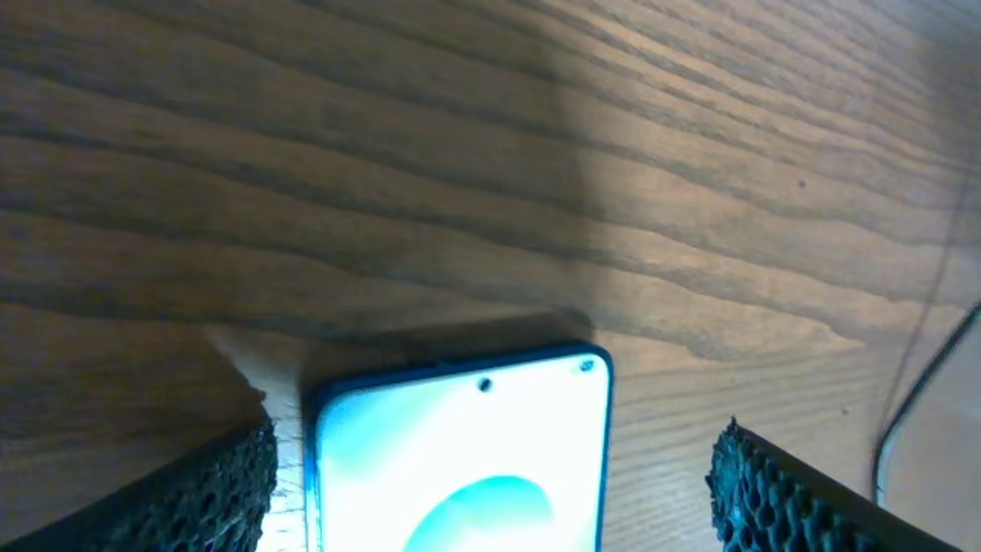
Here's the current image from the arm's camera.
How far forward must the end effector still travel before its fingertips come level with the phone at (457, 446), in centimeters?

Roughly 1.2cm.

